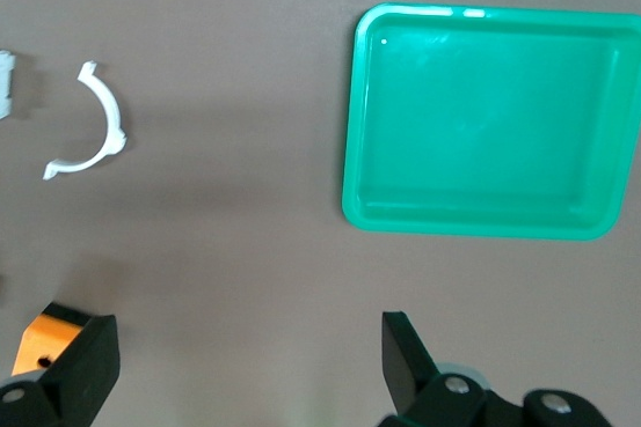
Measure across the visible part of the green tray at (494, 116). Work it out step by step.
Actual size ≈ 26.3 cm
Edges: (491, 235), (501, 8)
Size in the image = sqrt((501 - 491)^2 + (235 - 8)^2) = 227 px
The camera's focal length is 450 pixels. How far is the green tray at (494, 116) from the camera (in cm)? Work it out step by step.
Depth = focal length * actual size / size in the image = 450 * 26.3 / 227 = 52.1 cm
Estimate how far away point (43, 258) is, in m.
0.587
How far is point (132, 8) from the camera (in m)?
0.512
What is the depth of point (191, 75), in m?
0.529
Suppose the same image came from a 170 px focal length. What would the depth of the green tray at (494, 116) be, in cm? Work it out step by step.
Depth = focal length * actual size / size in the image = 170 * 26.3 / 227 = 19.7 cm
